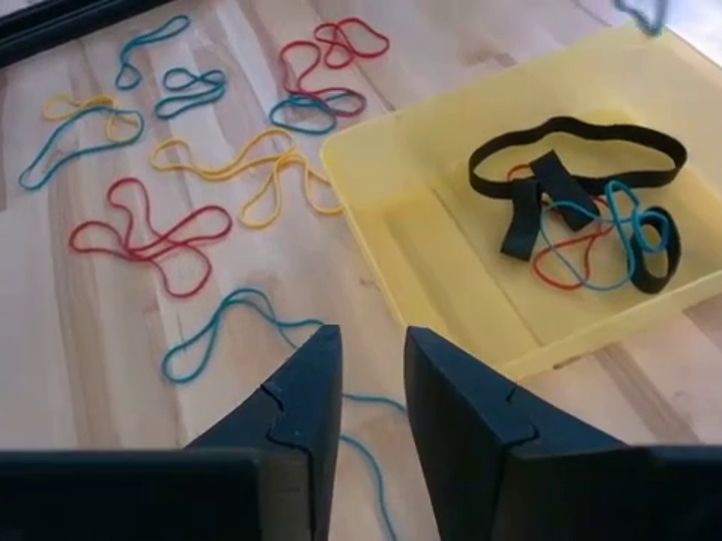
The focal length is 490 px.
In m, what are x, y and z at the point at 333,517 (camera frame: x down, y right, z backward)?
(0.136, -0.016, -0.268)

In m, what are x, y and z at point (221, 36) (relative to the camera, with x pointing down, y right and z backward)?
(-0.251, -0.150, -0.514)

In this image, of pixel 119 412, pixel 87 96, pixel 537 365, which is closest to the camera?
pixel 537 365

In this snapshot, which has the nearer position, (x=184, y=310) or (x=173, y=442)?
(x=173, y=442)

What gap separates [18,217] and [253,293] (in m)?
0.246

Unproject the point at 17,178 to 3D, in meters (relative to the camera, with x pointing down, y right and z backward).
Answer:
(-0.087, -0.325, -0.441)

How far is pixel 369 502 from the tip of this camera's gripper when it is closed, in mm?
195

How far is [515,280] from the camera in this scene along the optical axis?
32.7 centimetres

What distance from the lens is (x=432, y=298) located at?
1.078 feet

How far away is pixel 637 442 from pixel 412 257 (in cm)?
17.0

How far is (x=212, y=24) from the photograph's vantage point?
20.78 inches

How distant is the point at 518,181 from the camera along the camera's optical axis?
33.7cm

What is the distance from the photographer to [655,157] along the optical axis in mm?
363

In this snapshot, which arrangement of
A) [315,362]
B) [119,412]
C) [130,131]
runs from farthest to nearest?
[130,131], [119,412], [315,362]

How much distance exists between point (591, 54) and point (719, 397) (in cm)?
23.8

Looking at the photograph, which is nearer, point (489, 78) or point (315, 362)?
point (315, 362)

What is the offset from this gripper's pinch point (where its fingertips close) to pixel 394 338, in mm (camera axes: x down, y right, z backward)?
(26, 17, -208)

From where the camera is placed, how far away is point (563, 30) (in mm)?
448

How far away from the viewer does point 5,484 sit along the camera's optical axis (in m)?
0.032

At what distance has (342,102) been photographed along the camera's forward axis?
1.430 ft

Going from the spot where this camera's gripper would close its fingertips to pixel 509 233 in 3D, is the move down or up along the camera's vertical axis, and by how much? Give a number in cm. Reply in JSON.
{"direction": "up", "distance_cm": 4.3}

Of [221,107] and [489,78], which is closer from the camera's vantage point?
[489,78]

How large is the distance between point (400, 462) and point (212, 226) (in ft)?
0.742

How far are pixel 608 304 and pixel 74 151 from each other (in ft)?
1.540

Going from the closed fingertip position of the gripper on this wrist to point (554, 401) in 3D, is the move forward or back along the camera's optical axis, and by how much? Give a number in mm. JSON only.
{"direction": "forward", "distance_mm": 177}

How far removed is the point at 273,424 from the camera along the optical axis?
0.063 meters

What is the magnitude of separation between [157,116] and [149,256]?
16.5 cm
